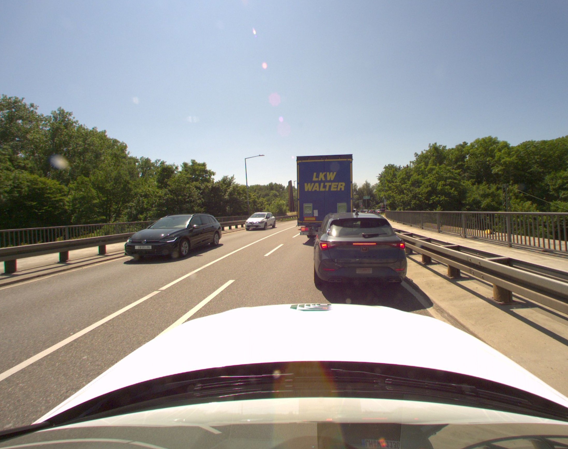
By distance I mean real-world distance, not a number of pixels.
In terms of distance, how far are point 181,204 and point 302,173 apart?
2540 cm

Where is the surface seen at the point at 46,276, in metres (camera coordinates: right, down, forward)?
(-5.85, 1.24, 6.99)

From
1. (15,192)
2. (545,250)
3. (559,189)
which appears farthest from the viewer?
(559,189)

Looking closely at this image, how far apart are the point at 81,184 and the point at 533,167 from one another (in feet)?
290

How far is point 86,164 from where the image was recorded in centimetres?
4899

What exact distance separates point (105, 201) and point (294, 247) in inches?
1540

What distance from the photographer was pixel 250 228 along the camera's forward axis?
21997 mm

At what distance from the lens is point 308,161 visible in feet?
37.7

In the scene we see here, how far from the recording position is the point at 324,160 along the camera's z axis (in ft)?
37.2

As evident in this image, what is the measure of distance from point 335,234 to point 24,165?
140ft

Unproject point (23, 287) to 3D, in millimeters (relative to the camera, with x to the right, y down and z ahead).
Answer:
(-5469, 1283, 6002)

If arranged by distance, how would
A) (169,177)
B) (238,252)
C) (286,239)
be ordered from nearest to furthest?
1. (238,252)
2. (286,239)
3. (169,177)

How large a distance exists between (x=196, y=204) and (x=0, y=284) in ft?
81.1

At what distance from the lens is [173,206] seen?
105 ft

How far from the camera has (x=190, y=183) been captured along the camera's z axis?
30.4m

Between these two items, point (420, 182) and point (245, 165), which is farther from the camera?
point (420, 182)

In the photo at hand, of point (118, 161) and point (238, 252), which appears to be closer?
point (238, 252)

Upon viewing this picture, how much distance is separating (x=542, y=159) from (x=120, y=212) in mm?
82346

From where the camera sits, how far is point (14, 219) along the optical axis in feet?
114

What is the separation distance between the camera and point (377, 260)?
162 inches

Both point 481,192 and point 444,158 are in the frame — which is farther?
point 444,158

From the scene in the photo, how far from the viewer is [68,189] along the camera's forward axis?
44.4m

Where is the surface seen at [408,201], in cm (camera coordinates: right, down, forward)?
(2125, -373, 4064)
